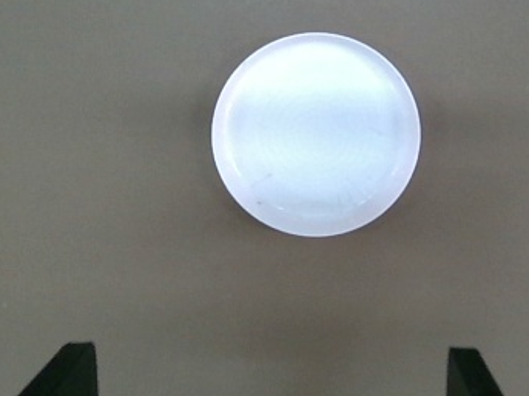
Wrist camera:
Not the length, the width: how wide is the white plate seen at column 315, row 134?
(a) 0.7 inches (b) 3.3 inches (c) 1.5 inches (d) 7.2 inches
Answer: d
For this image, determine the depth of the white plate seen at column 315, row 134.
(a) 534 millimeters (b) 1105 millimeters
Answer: a
